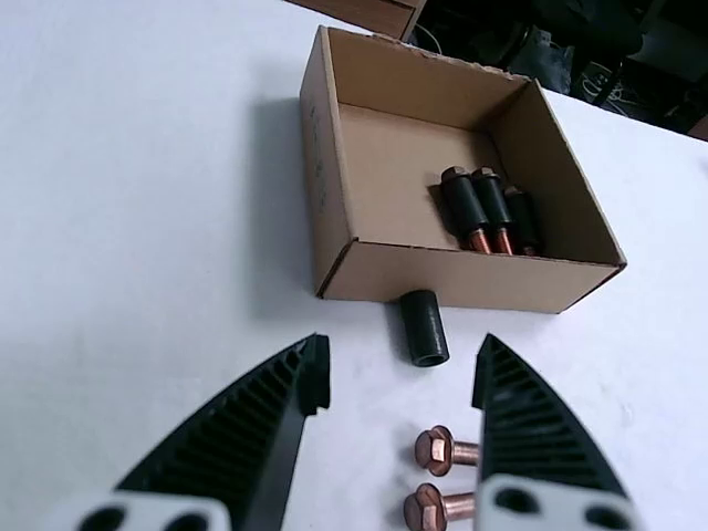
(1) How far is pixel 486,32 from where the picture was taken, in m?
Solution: 1.623
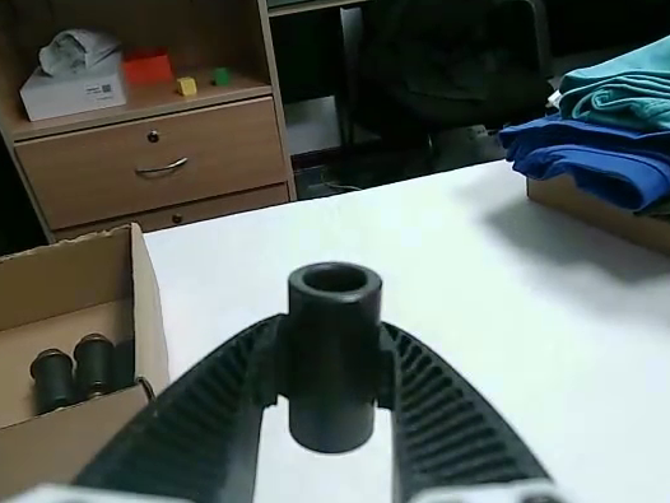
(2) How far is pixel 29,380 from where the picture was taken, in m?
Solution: 0.314
